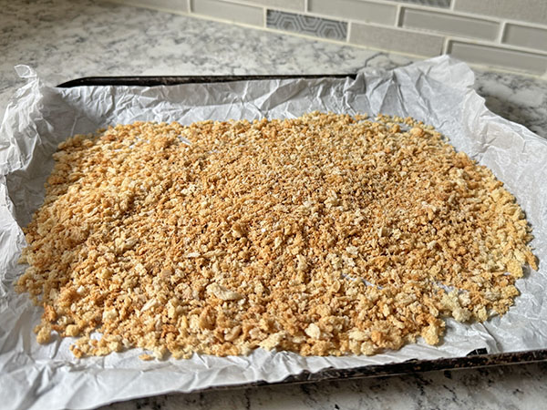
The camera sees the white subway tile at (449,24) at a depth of 1.22 meters.
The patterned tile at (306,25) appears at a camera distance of 1.31 meters.
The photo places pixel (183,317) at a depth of 0.91 meters.
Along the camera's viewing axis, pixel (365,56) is 1.28 meters out.
